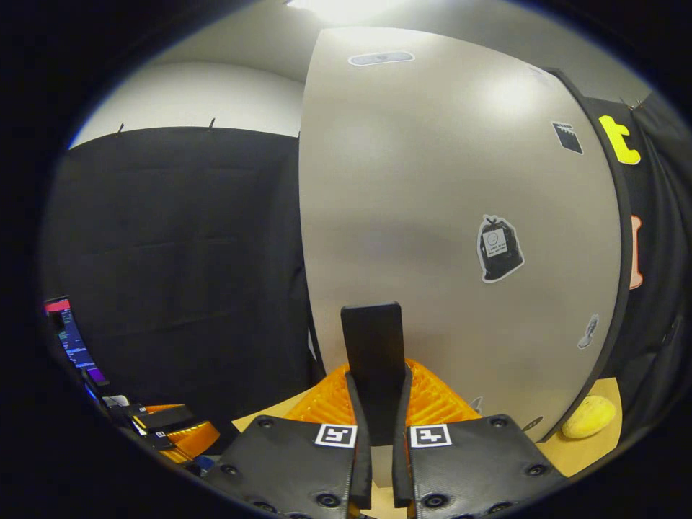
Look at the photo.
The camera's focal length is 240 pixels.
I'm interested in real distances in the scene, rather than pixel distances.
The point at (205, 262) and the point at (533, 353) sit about 27 inches from each other.
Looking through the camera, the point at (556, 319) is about 4 inches away.
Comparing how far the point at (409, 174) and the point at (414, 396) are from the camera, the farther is the point at (409, 174).
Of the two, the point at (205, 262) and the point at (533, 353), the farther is the point at (205, 262).
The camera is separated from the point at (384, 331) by 4 inches.
